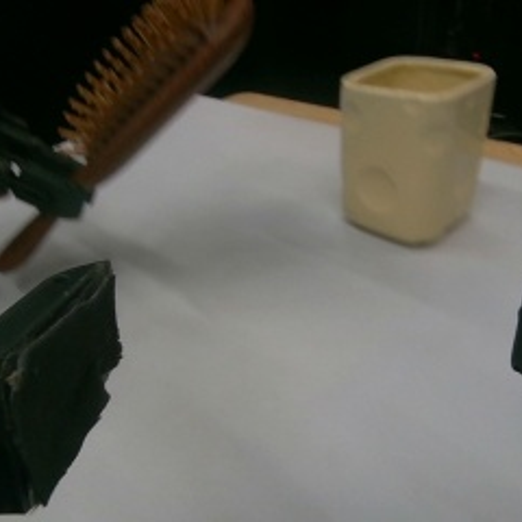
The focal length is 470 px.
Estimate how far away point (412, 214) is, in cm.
32.1
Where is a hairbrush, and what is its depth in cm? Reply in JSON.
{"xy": [153, 66], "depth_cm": 24.7}
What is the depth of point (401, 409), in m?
0.232
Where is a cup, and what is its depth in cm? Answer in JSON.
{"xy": [416, 140], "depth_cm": 29.1}
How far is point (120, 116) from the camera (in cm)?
26.2
